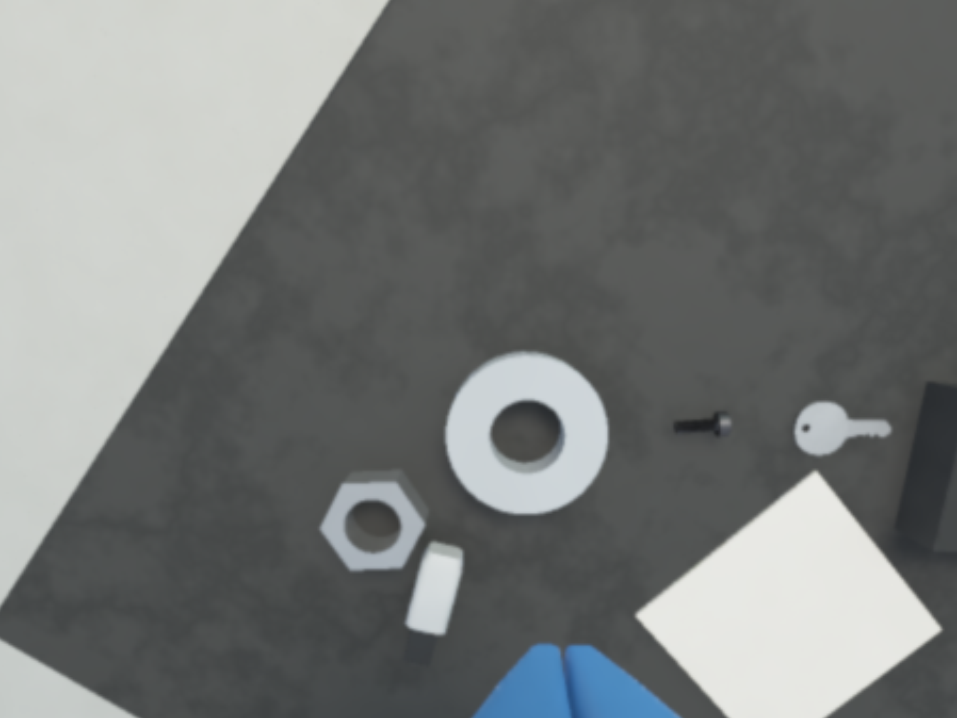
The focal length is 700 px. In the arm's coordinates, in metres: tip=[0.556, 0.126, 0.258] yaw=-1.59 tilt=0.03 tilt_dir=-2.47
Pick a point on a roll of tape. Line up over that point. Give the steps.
Roll of tape: pixel (542, 474)
Going straight down, the gripper lands at: (512, 424)
Offset right in the image ~ 0.012 m
Offset up in the image ~ -0.018 m
Image right, in the arm's axes = (cos(yaw), sin(yaw)) = (cos(-1.59), sin(-1.59)) = (-0.019, -1.000)
Image up, in the arm's axes = (-sin(yaw), cos(yaw)) = (1.000, -0.019)
Move = offset right * image right + offset up * image up = 0.012 * (-0.019, -1.000) + (-0.018) * (1.000, -0.019) = (-0.018, -0.012) m
New position = tip + move = (0.556, 0.126) + (-0.018, -0.012) = (0.538, 0.114) m
Distance to move = sqrt((-0.018)**2 + (-0.012)**2) = 0.022 m
Lined up already (within 0.02 m)? 0.022 >= 0.02, so no
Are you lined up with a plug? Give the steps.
Plug: pixel (431, 599)
Going straight down, the gripper lands at: (512, 424)
Offset right in the image ~ -0.035 m
Offset up in the image ~ -0.077 m
Image right, in the arm's axes = (cos(yaw), sin(yaw)) = (cos(-1.59), sin(-1.59)) = (-0.019, -1.000)
Image up, in the arm's axes = (-sin(yaw), cos(yaw)) = (1.000, -0.019)
Move = offset right * image right + offset up * image up = -0.035 * (-0.019, -1.000) + (-0.077) * (1.000, -0.019) = (-0.076, 0.036) m
New position = tip + move = (0.556, 0.126) + (-0.076, 0.036) = (0.480, 0.162) m
Distance to move = sqrt((-0.076)**2 + 0.036**2) = 0.084 m
Lined up (within 0.02 m)? 0.084 >= 0.02, so no
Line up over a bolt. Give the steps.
Bolt: pixel (715, 425)
Going straight down, the gripper lands at: (512, 424)
Offset right in the image ~ 0.089 m
Offset up in the image ~ 0.003 m
Image right, in the arm's axes = (cos(yaw), sin(yaw)) = (cos(-1.59), sin(-1.59)) = (-0.019, -1.000)
Image up, in the arm's axes = (-sin(yaw), cos(yaw)) = (1.000, -0.019)
Move = offset right * image right + offset up * image up = 0.089 * (-0.019, -1.000) + 0.003 * (1.000, -0.019) = (0.001, -0.089) m
New position = tip + move = (0.556, 0.126) + (0.001, -0.089) = (0.557, 0.037) m
Distance to move = sqrt(0.001**2 + (-0.089)**2) = 0.089 m
Lined up already (within 0.02 m)? 0.089 >= 0.02, so no
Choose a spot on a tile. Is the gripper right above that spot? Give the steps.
Tile: pixel (789, 616)
Going straight down, the gripper lands at: (512, 424)
Offset right in the image ~ 0.136 m
Offset up in the image ~ -0.091 m
Image right, in the arm's axes = (cos(yaw), sin(yaw)) = (cos(-1.59), sin(-1.59)) = (-0.019, -1.000)
Image up, in the arm's axes = (-sin(yaw), cos(yaw)) = (1.000, -0.019)
Move = offset right * image right + offset up * image up = 0.136 * (-0.019, -1.000) + (-0.091) * (1.000, -0.019) = (-0.094, -0.134) m
New position = tip + move = (0.556, 0.126) + (-0.094, -0.134) = (0.462, -0.008) m
Distance to move = sqrt((-0.094)**2 + (-0.134)**2) = 0.164 m
Lined up (within 0.02 m)? 0.164 >= 0.02, so no
